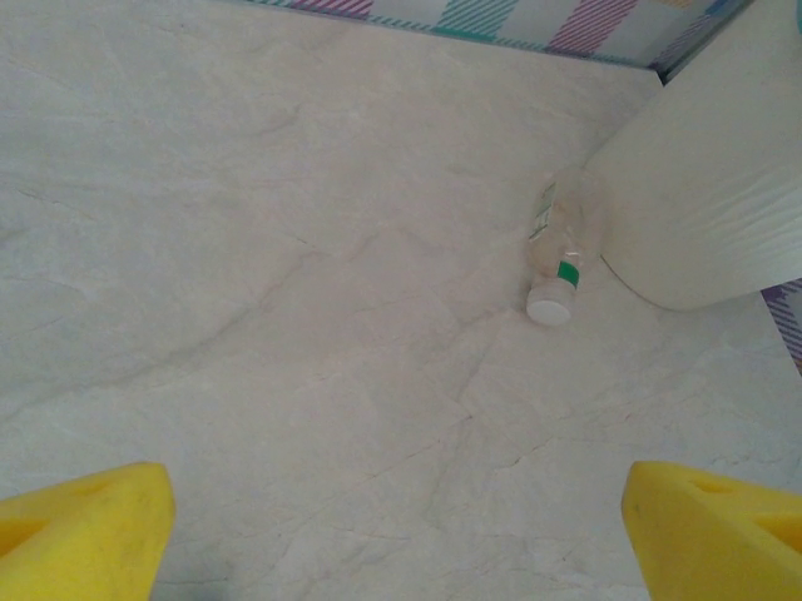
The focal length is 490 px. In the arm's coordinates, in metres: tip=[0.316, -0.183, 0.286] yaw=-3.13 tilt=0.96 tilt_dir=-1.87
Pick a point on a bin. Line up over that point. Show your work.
Bin: pixel (714, 188)
Where the gripper would land: (231, 519)
Offset right in the image ≈ 0.341 m
Offset up in the image ≈ 0.254 m
Image right, in the arm's axes = (cos(yaw), sin(yaw)) = (cos(-3.13), sin(-3.13)) = (-1.000, -0.012)
Image up, in the arm's axes = (-sin(yaw), cos(yaw)) = (0.012, -1.000)
Move = offset right * image right + offset up * image up = 0.341 * (-1.000, -0.012) + 0.254 * (0.012, -1.000) = (-0.338, -0.258) m
Goal = tip + move = (0.316, -0.183) + (-0.338, -0.258) = (-0.022, -0.441) m
Distance to move = sqrt((-0.338)^2 + (-0.258)^2) = 0.425 m
Already lined up (within 0.02 m)? 0.425 >= 0.02, so no
